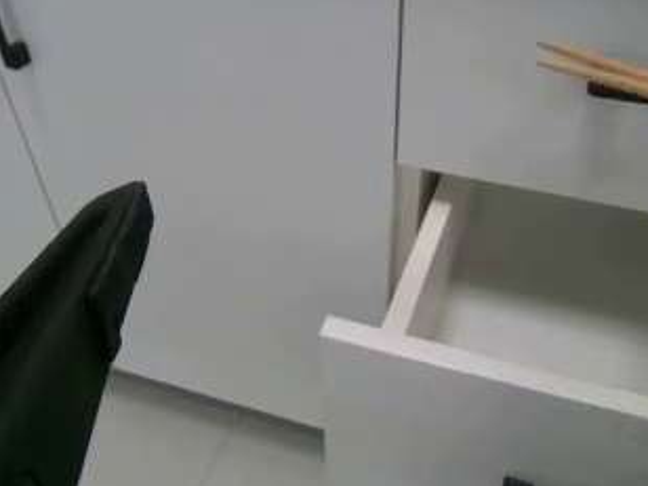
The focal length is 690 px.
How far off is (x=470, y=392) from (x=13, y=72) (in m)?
0.505

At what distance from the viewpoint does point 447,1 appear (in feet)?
1.551

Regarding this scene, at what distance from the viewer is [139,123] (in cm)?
64.0

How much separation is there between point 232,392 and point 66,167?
1.115 ft

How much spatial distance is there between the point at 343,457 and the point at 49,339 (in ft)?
1.524

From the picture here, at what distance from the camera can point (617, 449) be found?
1.363 ft

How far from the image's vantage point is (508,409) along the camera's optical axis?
0.428 metres

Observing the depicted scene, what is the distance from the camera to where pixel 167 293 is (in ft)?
2.582

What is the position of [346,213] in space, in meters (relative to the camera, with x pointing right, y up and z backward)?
(0.020, 0.027, -0.627)

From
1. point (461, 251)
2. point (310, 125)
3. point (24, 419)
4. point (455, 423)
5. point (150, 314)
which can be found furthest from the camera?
point (150, 314)

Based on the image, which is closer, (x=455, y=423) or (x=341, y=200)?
(x=455, y=423)

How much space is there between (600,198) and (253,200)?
0.308 metres

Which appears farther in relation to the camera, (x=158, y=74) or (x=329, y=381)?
(x=158, y=74)

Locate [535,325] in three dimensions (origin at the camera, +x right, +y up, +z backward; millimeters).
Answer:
(208, -81, -669)

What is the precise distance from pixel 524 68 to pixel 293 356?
0.430 m

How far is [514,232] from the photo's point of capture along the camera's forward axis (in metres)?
0.749

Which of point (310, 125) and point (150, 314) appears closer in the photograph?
point (310, 125)

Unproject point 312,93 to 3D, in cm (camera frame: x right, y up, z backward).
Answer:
(-0.9, 12.0, -55.8)

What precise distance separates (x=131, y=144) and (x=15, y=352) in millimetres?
593

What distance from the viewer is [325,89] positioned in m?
0.551

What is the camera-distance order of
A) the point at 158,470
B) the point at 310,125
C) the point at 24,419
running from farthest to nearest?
the point at 158,470, the point at 310,125, the point at 24,419

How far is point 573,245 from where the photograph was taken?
73.7 cm

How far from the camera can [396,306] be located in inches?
20.55
